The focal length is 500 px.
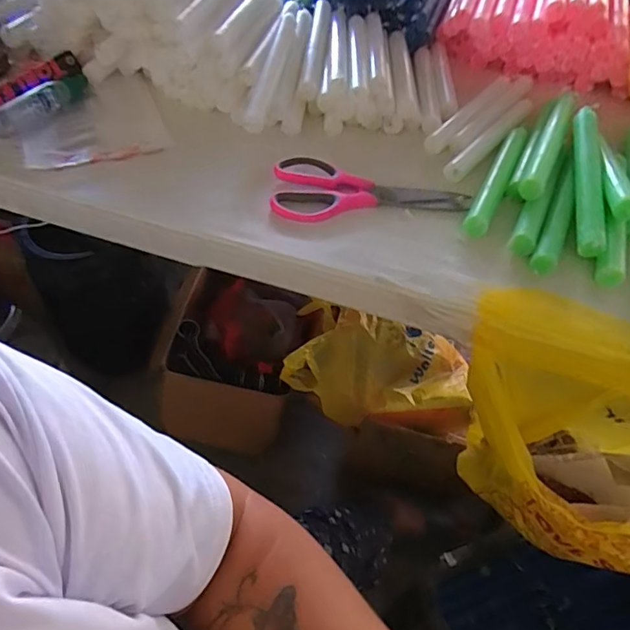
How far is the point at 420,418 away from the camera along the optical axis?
0.870 m

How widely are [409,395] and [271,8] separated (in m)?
0.619

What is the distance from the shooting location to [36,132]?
1.852 feet

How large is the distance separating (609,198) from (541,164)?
0.075 m

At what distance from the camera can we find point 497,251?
492 mm

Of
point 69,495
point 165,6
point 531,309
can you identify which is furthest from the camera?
point 165,6

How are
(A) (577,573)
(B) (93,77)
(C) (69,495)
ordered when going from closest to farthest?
(C) (69,495) → (B) (93,77) → (A) (577,573)

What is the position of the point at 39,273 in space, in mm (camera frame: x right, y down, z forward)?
(-573, -85, 1027)

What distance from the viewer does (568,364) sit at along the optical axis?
44.1 cm

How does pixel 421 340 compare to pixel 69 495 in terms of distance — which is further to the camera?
pixel 421 340

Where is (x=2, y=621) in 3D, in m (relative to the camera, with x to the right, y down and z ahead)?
(-0.095, 0.093, 0.143)

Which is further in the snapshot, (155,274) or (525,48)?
(155,274)

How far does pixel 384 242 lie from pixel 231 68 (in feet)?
0.986

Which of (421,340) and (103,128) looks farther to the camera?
(421,340)

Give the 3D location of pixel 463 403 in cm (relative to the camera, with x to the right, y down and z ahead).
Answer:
(25.5, 15.4, 86.7)

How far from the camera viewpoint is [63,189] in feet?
1.669

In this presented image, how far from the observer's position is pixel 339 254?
1.573ft

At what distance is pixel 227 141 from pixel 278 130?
0.204 ft

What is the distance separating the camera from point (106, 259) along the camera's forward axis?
0.984 m

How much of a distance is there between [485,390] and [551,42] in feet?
1.684

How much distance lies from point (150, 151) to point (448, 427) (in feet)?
2.100

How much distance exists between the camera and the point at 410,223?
51.6 centimetres

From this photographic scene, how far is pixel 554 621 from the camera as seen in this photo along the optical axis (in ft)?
2.728
